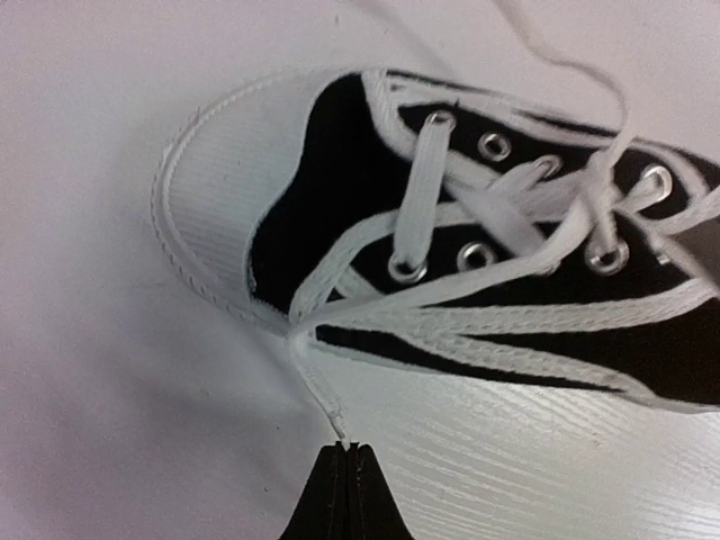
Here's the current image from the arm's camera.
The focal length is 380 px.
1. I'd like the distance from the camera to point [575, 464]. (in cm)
Looks like 11.7 centimetres.
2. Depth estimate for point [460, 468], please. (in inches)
Maybe 4.7 inches.
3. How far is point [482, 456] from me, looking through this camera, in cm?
12.0 centimetres, roughly.
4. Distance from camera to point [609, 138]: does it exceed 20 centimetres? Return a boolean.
False
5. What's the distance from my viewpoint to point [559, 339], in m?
0.072 metres from the camera.
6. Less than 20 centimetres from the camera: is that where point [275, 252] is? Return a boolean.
True
